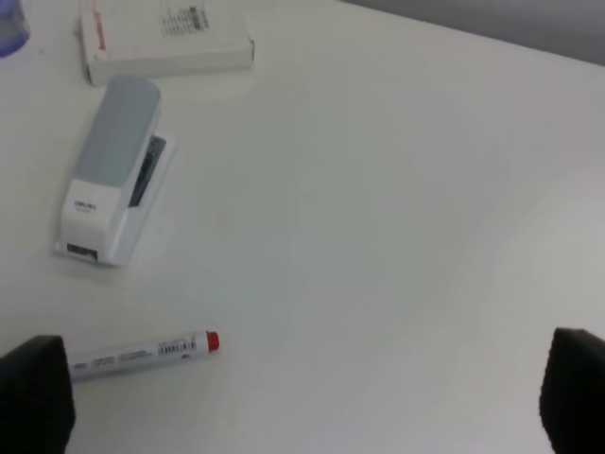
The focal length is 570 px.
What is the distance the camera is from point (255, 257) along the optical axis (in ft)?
1.52

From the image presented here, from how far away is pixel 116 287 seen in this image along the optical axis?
0.44m

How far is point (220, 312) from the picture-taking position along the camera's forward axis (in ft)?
1.43

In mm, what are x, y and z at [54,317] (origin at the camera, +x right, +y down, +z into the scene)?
(-180, 63, 421)

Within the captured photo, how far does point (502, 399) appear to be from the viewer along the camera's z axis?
0.42m

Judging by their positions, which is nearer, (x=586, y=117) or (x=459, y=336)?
(x=459, y=336)

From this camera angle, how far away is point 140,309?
431 millimetres

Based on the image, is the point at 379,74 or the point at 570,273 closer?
the point at 570,273

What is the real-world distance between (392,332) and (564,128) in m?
0.30

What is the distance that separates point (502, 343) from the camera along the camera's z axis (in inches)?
17.60

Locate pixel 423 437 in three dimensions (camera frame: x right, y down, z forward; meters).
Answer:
(0.087, 0.144, 0.403)

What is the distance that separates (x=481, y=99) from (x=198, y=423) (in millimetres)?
416

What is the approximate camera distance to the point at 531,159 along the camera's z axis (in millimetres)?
551

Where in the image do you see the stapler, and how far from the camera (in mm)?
[114, 195], 409 mm

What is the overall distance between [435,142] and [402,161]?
4.3cm

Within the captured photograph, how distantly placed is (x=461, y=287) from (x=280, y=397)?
0.576 feet

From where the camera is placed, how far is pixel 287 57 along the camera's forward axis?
0.59m
